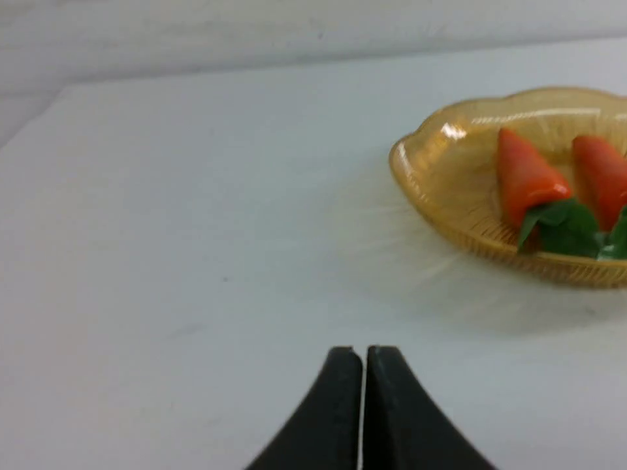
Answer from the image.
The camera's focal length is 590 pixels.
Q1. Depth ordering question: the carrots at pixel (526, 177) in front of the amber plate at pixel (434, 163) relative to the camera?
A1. Yes

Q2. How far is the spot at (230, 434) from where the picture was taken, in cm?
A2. Roughly 27.9 centimeters

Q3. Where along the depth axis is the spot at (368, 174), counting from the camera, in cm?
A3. Roughly 48.1 centimeters

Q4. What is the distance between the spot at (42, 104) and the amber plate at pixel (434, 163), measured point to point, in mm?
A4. Roughly 470 millimeters

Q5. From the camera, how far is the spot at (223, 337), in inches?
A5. Roughly 13.2 inches

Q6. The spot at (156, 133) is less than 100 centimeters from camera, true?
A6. Yes

